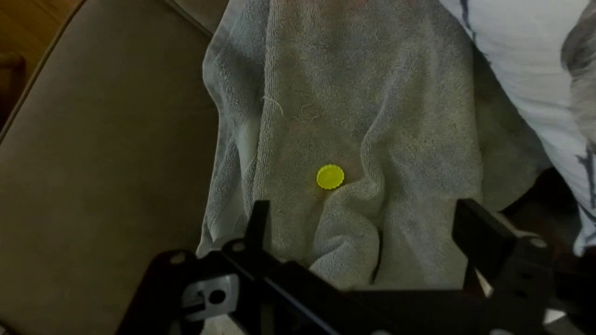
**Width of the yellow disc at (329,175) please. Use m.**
I'd say 0.032 meters.

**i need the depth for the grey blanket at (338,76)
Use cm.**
Around 35.0 centimeters.

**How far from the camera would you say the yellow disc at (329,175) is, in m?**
Approximately 0.387 meters.

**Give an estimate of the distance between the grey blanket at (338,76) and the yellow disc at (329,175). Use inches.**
They're about 4.3 inches apart.

